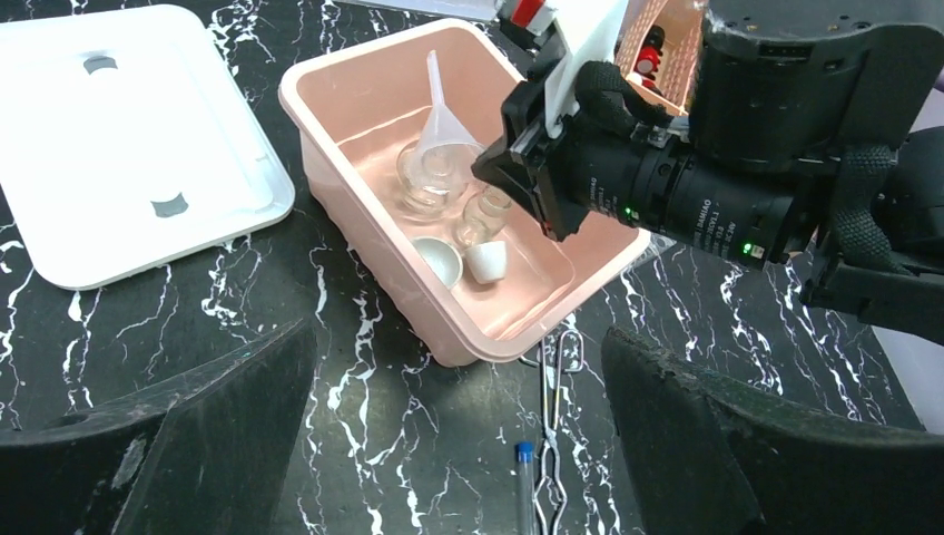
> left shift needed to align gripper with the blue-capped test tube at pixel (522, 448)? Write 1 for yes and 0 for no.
0
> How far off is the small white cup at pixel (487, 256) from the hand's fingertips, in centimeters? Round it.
I'd put it at 34 cm.
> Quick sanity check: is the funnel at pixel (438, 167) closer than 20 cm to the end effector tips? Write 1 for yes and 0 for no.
0
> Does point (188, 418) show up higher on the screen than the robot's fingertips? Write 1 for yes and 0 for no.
0.
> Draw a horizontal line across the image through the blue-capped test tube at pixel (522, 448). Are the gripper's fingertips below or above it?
The gripper's fingertips appear above the blue-capped test tube at pixel (522, 448) in the image.
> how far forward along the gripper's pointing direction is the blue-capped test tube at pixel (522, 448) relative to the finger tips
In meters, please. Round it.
Something like 0.08 m.
